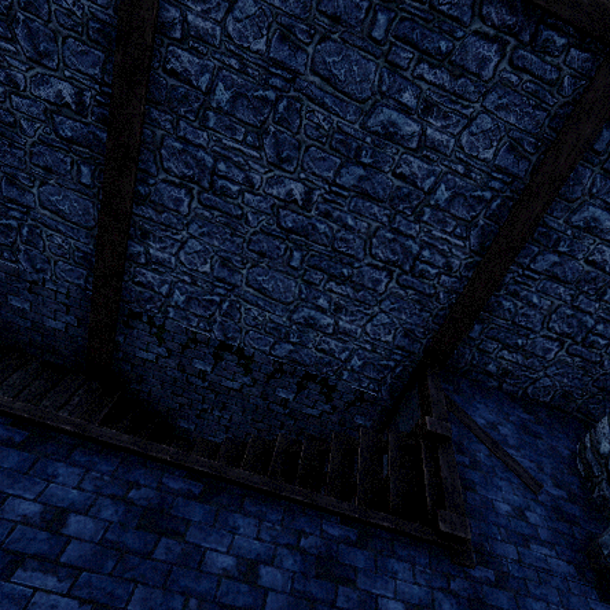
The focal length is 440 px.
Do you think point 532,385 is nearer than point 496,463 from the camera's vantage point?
No

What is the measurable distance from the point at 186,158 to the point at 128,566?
190 inches

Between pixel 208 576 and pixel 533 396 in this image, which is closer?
pixel 208 576

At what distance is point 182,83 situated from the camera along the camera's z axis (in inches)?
227

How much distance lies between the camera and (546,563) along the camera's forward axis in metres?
4.31

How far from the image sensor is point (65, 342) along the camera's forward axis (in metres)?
7.96

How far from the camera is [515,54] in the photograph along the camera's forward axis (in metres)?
5.00

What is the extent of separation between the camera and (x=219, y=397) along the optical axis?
8.07 m

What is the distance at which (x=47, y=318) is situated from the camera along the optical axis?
305 inches

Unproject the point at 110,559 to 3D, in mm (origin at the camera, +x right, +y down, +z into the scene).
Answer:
(-1402, 1872, 3249)

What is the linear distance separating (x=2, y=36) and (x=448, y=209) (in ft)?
18.8

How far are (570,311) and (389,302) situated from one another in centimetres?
276

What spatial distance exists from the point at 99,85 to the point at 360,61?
319cm

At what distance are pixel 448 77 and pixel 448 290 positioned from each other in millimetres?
2755

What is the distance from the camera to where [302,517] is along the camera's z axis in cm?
398

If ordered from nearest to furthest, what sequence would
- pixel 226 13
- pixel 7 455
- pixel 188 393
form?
pixel 7 455 < pixel 226 13 < pixel 188 393

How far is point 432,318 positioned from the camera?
667 cm

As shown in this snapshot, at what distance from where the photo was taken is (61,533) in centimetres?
332

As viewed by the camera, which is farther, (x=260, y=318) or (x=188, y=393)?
(x=188, y=393)

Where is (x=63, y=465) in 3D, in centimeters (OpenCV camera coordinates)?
(-196, 134, 378)

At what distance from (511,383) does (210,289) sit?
16.9ft

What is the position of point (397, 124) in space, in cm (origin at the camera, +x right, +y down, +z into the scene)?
(118, -221, 554)

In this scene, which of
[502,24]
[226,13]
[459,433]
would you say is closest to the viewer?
[502,24]
